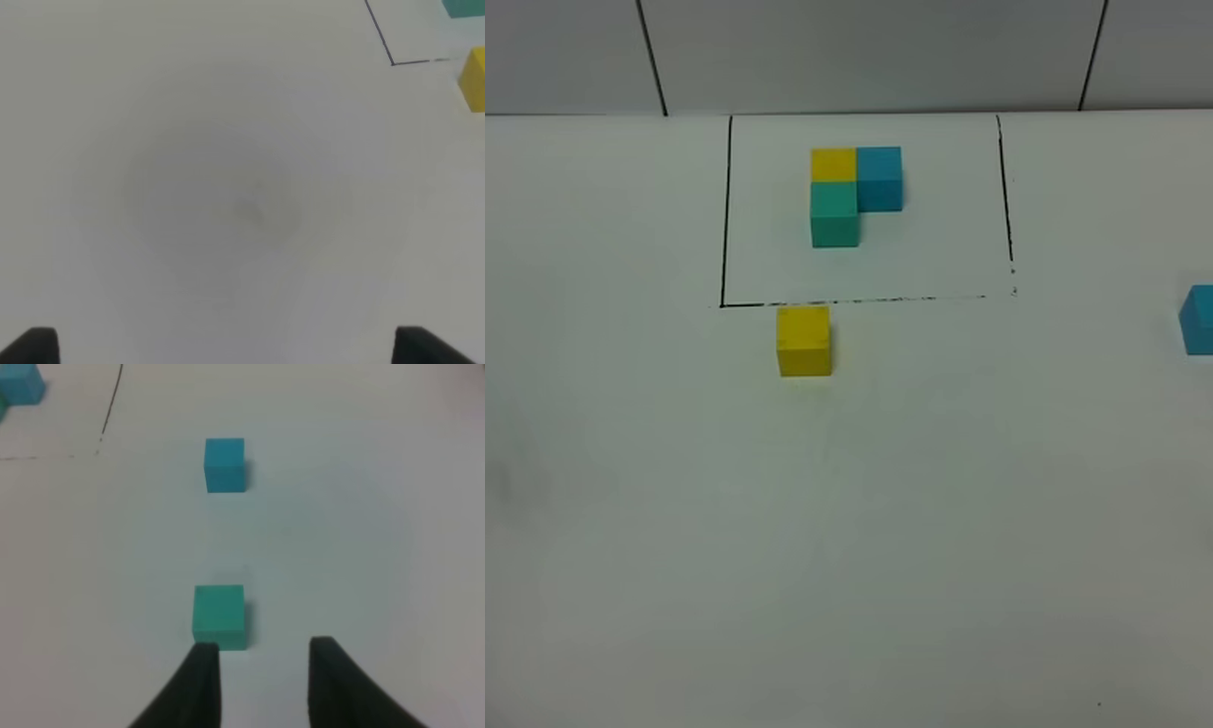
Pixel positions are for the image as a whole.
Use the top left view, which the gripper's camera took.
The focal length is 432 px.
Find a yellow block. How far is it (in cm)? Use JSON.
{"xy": [479, 79], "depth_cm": 38.5}
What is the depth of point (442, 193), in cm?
34.8
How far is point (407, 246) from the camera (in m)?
0.325
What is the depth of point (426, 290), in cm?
30.5
